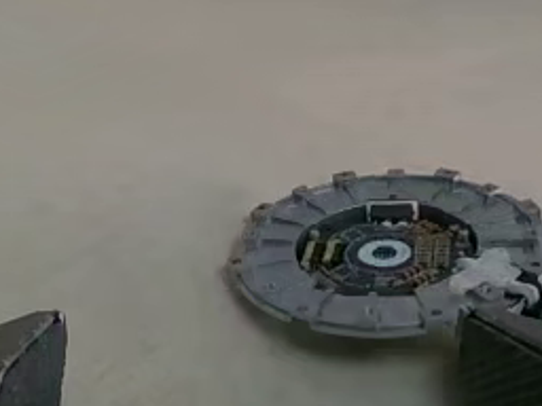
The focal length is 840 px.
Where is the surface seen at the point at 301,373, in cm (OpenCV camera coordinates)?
(0.8, 4.8, 23.2)

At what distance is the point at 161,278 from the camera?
0.255 meters

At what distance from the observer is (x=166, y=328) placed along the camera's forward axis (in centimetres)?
23.6

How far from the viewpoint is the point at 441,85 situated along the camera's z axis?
0.415 meters

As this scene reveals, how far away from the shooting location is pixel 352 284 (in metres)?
0.243

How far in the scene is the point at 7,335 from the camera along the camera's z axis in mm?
86

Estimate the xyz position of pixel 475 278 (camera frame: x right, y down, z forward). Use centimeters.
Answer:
(5.6, 2.1, 23.8)

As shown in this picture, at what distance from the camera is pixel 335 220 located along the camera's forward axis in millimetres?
276

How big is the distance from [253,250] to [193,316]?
0.028 meters

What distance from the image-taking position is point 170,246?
270 mm

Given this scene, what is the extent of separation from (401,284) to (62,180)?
0.409 ft

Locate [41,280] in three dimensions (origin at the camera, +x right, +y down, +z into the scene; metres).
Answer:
(-0.069, 0.023, 0.243)

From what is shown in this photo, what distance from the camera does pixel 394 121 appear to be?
37.3cm

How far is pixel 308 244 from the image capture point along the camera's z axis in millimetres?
264

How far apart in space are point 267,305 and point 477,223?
0.074 metres
